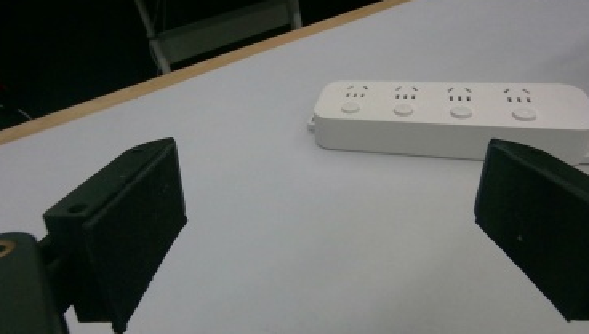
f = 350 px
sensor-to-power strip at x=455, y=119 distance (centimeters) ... 25.6
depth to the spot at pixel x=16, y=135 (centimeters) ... 46.2
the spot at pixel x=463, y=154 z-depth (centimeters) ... 26.2
